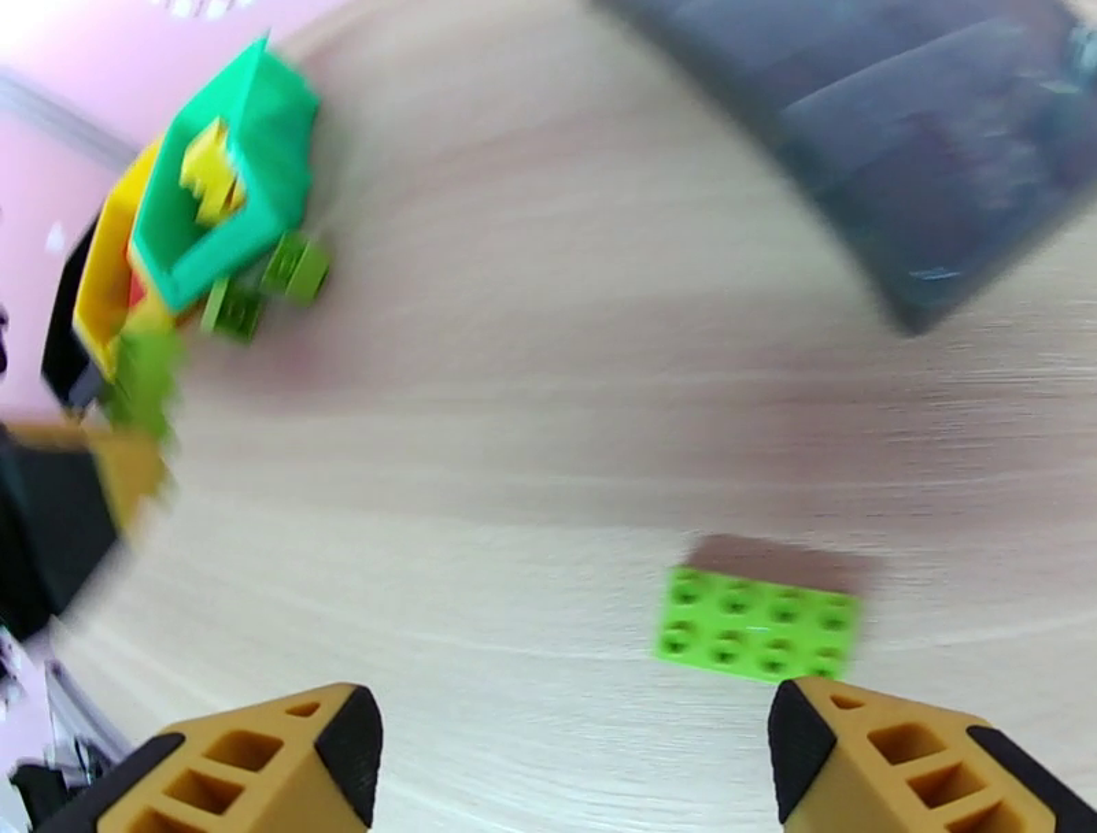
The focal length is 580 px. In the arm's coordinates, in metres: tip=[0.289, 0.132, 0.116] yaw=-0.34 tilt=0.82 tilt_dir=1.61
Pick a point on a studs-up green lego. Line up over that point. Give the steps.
Studs-up green lego: pixel (767, 632)
Spot straight below the gripper: (678, 656)
Offset right in the image ≈ 0.028 m
Offset up in the image ≈ 0.007 m
Image right, in the arm's axes = (cos(yaw), sin(yaw)) = (cos(-0.34), sin(-0.34)) = (0.943, -0.333)
Image up, in the arm's axes = (-sin(yaw), cos(yaw)) = (0.333, 0.943)
Move = offset right × image right + offset up × image up = 0.028 × (0.943, -0.333) + 0.007 × (0.333, 0.943) = (0.029, -0.003) m
New position = tip + move = (0.289, 0.132) + (0.029, -0.003) = (0.318, 0.129) m
Length of the move = √(0.029² + (-0.003)²) = 0.029 m
Lined up to begin with (within 0.02 m)? 0.029 ≥ 0.02, so no
